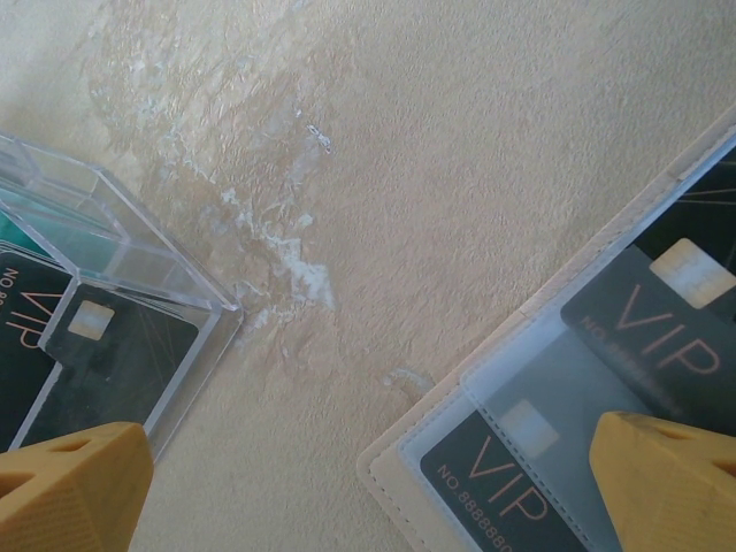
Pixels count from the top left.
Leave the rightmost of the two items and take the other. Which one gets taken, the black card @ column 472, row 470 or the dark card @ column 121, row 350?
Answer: The dark card
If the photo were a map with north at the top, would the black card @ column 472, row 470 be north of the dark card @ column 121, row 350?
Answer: No
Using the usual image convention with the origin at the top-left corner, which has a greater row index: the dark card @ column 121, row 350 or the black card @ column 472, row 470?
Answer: The black card
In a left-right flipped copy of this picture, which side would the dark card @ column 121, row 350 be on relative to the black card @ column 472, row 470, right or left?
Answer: Right
